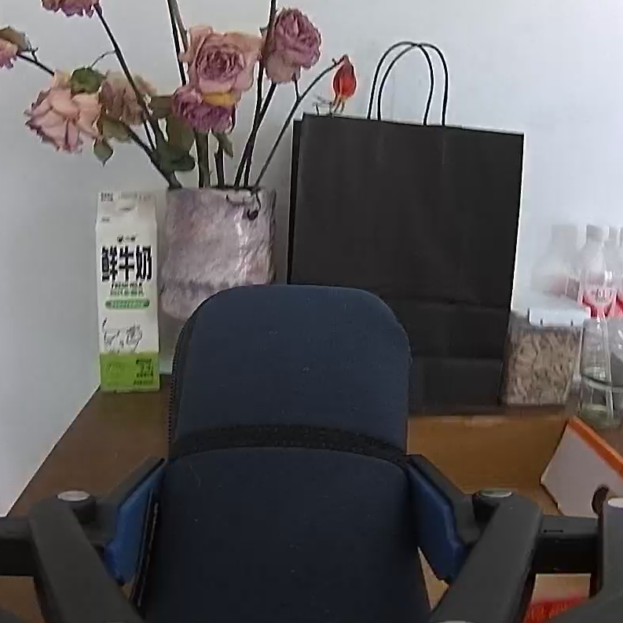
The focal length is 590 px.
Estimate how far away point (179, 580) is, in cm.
11.9
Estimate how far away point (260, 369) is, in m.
0.154
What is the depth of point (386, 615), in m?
0.114
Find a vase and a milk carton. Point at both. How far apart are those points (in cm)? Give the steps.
Vase: pixel (219, 235), depth ≈ 62.3 cm
Milk carton: pixel (127, 214), depth ≈ 65.0 cm
Gap in the image plane ≈ 11.5 cm
Depth gap = 65.0 − 62.3 = 2.7 cm
Straight-line distance = √(gap in the image plane² + depth gap²) = √(11.5² + 2.7²) = 11.8 cm
